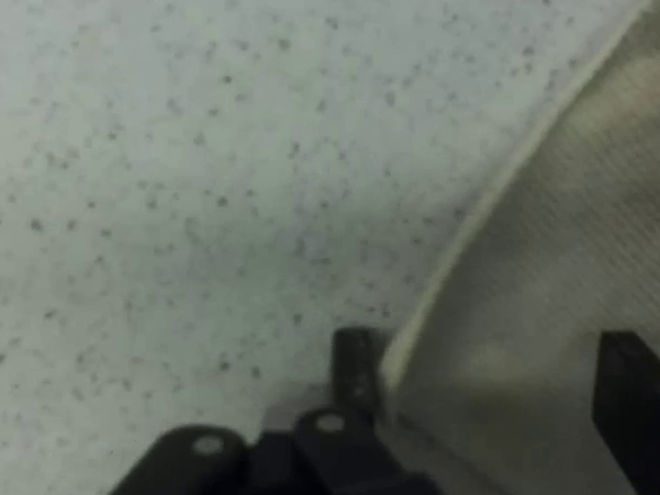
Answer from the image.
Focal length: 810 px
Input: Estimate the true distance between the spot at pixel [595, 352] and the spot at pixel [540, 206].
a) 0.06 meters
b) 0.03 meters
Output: b) 0.03 meters
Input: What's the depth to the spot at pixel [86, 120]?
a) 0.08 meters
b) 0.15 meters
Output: b) 0.15 meters
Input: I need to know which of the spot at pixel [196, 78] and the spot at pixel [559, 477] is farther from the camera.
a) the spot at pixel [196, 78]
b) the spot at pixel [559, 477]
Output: b) the spot at pixel [559, 477]
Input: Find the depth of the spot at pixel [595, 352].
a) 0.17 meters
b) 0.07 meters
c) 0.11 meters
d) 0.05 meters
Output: a) 0.17 meters
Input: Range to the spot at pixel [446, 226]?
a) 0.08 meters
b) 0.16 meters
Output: b) 0.16 meters
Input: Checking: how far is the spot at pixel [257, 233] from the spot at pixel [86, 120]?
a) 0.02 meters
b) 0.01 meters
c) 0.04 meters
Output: c) 0.04 meters
